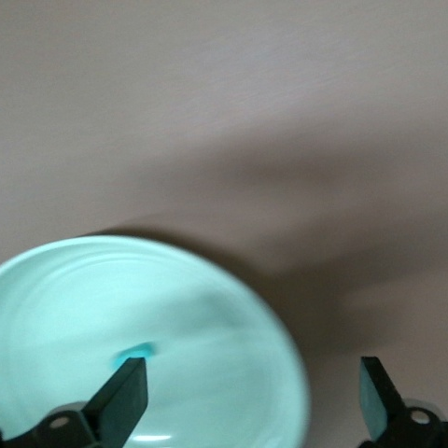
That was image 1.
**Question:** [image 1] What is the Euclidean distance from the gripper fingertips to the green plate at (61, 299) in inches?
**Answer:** 4.6

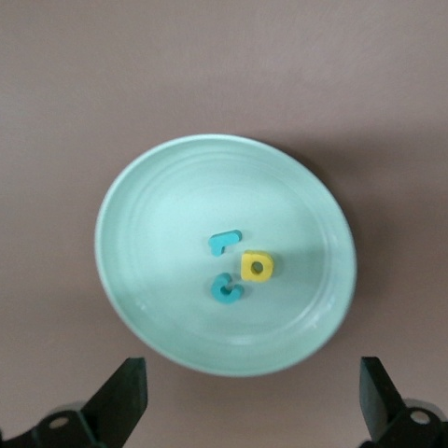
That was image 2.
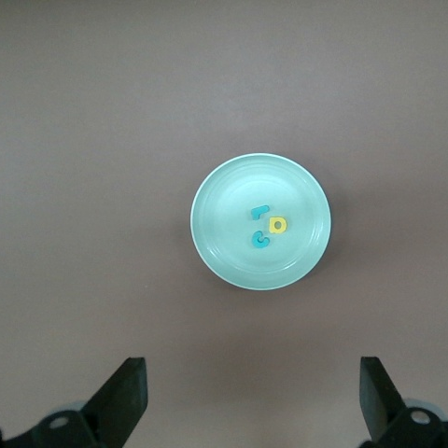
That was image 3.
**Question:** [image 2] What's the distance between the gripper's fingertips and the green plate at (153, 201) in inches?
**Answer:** 6.4

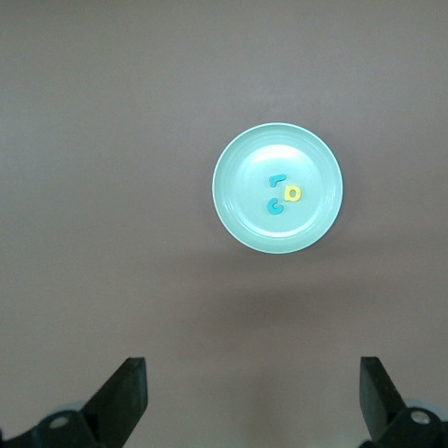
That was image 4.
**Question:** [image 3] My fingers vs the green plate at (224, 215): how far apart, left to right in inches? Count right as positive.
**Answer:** -2.6

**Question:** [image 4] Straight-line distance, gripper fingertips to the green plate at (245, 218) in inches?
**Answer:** 16.4

